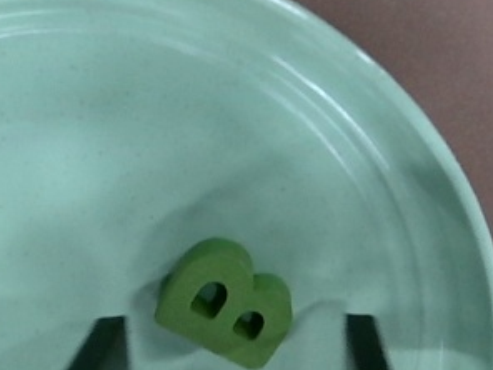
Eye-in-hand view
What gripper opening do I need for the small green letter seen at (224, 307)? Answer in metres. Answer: ~0.032m
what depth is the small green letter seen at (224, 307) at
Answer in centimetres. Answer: ~15.5cm
